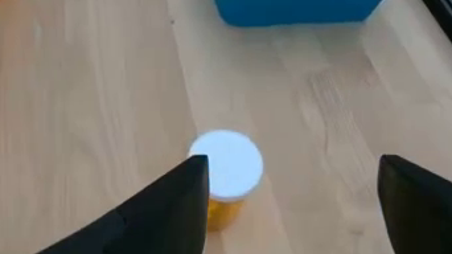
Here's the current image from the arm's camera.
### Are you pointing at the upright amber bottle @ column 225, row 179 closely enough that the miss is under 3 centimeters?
No.

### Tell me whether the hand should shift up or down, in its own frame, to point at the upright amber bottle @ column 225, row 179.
Down.

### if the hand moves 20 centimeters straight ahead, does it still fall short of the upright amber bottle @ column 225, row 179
No.

